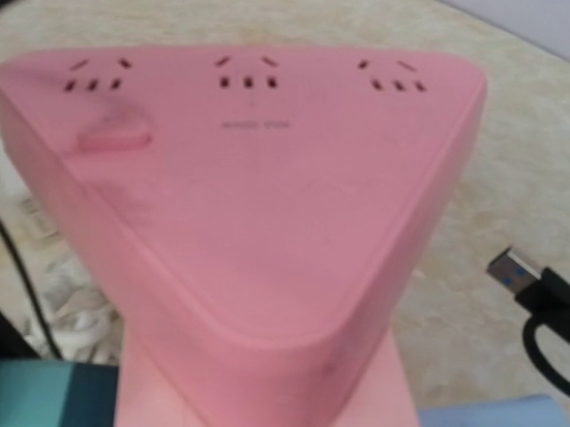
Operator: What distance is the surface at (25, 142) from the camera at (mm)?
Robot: In this image, the depth of the surface at (25, 142) is roughly 118 millimeters.
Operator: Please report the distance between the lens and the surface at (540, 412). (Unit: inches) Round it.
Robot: The surface at (540, 412) sits 4 inches from the camera.
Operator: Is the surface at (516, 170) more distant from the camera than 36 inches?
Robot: no
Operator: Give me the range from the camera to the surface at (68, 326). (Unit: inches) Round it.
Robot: The camera is separated from the surface at (68, 326) by 10 inches.
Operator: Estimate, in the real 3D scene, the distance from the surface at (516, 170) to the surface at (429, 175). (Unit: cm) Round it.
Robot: The actual distance between the surface at (516, 170) and the surface at (429, 175) is close to 32 centimeters.
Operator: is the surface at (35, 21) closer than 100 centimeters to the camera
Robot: yes
